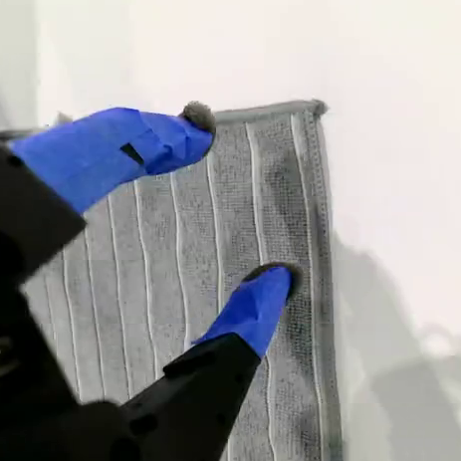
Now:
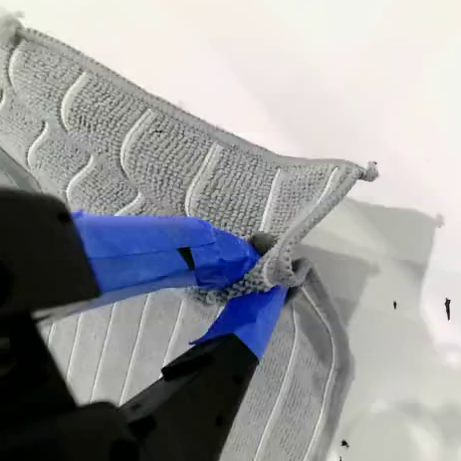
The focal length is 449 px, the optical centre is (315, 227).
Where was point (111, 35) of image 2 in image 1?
out of view
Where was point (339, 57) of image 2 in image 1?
out of view
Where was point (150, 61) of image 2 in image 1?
out of view
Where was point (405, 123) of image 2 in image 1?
out of view
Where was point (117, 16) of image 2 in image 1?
out of view
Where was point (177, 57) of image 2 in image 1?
out of view
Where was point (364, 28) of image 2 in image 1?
out of view
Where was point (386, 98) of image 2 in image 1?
out of view
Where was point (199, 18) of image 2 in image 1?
out of view
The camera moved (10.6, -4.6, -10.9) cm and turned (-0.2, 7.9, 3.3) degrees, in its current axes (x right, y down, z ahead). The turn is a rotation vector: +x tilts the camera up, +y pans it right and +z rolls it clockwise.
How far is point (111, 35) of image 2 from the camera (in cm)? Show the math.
Same point in image 1: out of view, so can't triangulate
Depth by eye ≈ 25.9 cm
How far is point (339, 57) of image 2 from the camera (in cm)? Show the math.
Same point in image 1: out of view, so can't triangulate
Depth by eye ≈ 19.6 cm
